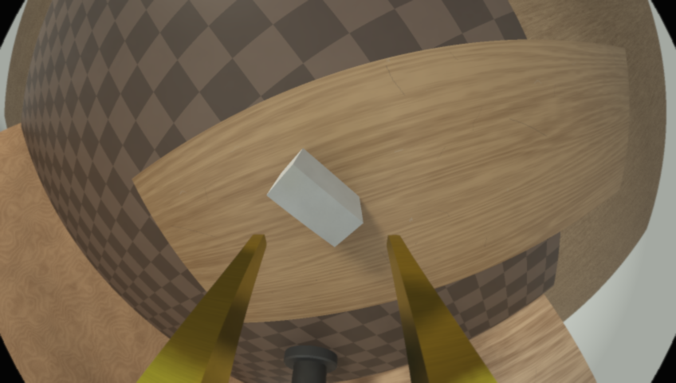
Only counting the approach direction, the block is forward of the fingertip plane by 0.031 meters.
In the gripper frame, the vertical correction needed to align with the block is 0.007 meters up.
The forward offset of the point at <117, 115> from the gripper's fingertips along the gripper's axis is 0.076 meters.
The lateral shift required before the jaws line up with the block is 0.006 meters to the left.
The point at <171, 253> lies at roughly 0.223 meters from the camera.
